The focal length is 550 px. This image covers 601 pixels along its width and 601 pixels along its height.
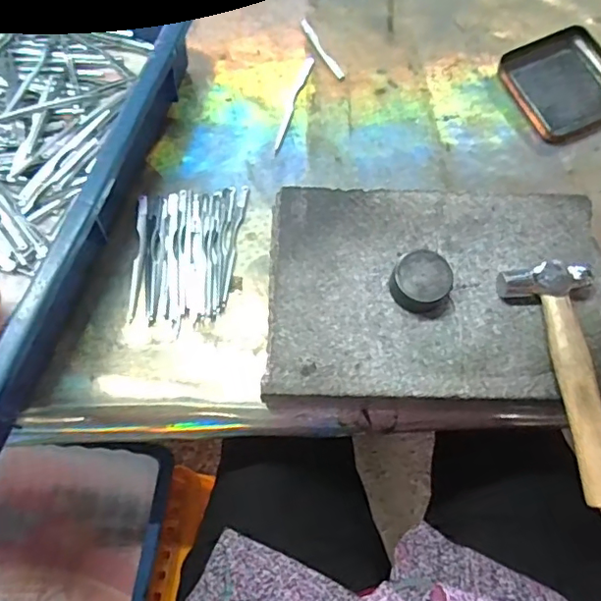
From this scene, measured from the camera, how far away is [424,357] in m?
0.361

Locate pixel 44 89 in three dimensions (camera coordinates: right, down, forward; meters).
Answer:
(-0.222, -0.183, 0.479)

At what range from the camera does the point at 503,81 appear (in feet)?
1.732

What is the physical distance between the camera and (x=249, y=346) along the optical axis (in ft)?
1.388

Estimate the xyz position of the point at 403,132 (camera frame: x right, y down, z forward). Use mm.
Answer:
(94, -154, 505)

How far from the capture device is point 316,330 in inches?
14.38

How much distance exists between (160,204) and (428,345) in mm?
247

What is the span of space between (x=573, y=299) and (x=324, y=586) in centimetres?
26.2

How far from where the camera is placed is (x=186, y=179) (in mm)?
472

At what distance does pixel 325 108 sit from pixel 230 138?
0.093 metres

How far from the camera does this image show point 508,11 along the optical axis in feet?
1.872

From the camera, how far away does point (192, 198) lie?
45.6 centimetres

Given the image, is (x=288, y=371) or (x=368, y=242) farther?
(x=368, y=242)

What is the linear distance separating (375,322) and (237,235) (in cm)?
14.9

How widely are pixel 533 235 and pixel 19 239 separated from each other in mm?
388

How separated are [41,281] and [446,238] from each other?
0.274m

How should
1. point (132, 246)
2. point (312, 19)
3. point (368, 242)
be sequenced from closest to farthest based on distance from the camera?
point (368, 242) < point (132, 246) < point (312, 19)

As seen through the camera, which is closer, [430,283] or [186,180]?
[430,283]

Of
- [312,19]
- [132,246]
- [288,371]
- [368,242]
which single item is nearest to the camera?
[288,371]

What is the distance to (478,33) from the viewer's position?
0.552 m

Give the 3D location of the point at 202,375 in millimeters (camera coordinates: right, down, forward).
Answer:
(-73, 56, 410)

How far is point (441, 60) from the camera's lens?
539 mm
